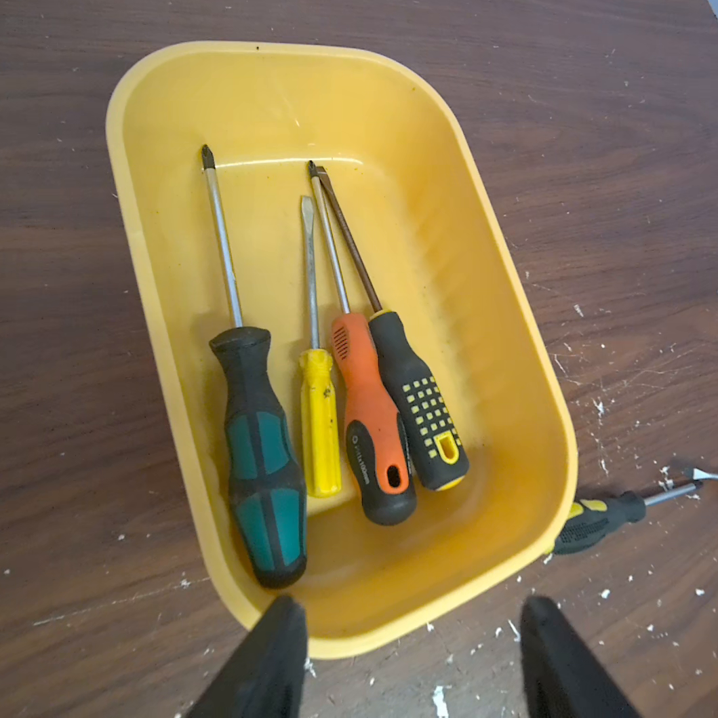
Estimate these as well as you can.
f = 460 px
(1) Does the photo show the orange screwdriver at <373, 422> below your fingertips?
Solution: no
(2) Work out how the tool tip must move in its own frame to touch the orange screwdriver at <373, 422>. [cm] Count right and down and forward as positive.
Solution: (-1.6, 4.2, 11.5)
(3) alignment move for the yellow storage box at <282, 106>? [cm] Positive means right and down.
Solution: (-6.9, -8.3)
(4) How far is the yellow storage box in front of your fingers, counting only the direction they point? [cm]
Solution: 21.7
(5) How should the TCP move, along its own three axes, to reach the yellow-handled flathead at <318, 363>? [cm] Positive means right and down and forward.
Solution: (-4.4, 2.5, 13.9)
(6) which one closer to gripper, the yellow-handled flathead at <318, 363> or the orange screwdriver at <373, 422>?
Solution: orange screwdriver
